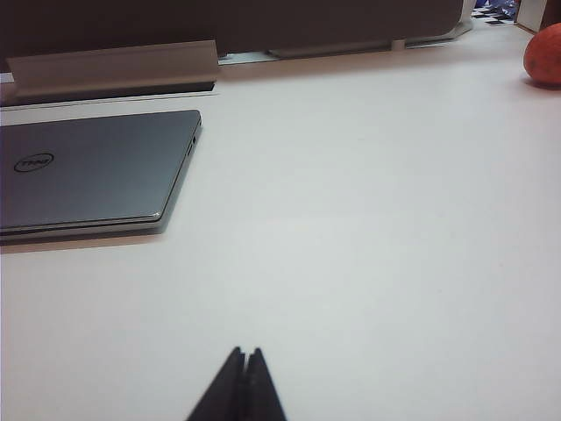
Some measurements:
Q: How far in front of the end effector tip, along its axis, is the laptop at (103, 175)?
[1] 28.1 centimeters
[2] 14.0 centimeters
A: 1
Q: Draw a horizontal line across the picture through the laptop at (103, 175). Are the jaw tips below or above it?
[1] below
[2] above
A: 1
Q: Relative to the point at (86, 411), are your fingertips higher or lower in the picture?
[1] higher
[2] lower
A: 1
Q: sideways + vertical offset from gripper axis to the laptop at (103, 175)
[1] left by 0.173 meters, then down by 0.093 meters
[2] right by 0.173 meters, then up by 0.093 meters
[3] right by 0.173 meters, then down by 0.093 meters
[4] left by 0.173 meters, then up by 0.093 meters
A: 1
